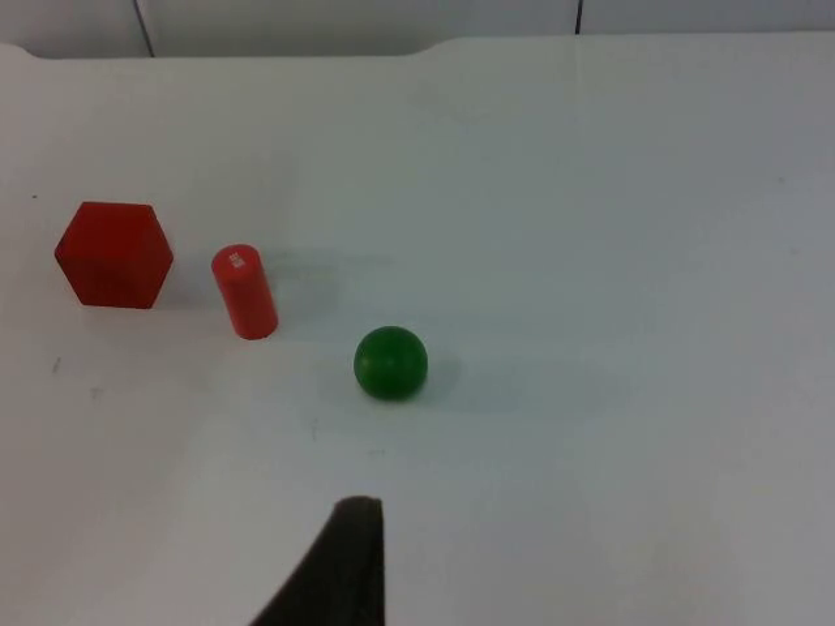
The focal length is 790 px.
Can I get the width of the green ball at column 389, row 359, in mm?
Close to 42 mm.
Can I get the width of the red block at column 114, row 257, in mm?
Close to 74 mm.
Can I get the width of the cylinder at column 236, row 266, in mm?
Close to 28 mm.
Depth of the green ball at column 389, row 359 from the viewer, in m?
0.451 m, roughly.
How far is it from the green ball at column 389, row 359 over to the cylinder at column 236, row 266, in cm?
Roughly 10.7 cm in a straight line.
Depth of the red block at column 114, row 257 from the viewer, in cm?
Its depth is about 49.5 cm.
